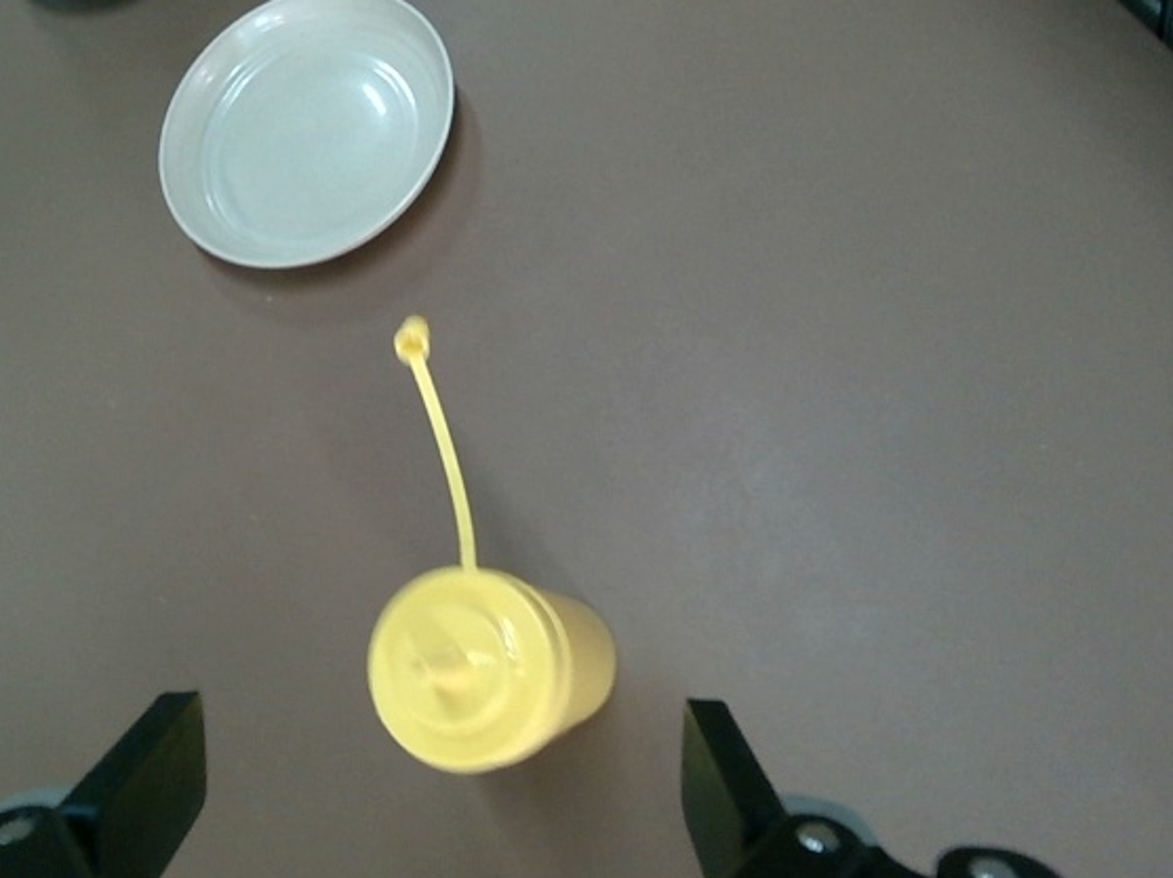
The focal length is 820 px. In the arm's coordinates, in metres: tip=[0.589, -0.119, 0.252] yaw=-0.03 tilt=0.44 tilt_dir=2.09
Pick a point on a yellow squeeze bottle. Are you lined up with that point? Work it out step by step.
Yellow squeeze bottle: pixel (487, 664)
Going straight down, the gripper lands at: (534, 688)
Error right in the image ≈ -0.013 m
Error up in the image ≈ 0.007 m
Image right, in the arm's axes = (cos(yaw), sin(yaw)) = (cos(-0.03), sin(-0.03)) = (1.000, -0.030)
Image up, in the arm's axes = (-sin(yaw), cos(yaw)) = (0.030, 1.000)
Move = error right × image right + error up × image up = -0.013 × (1.000, -0.030) + 0.007 × (0.030, 1.000) = (-0.013, 0.007) m
Target = tip + move = (0.589, -0.119) + (-0.013, 0.007) = (0.576, -0.112) m
Distance to move = √((-0.013)² + 0.007²) = 0.015 m
Lined up (within 0.02 m)? 0.015 < 0.02, so yes
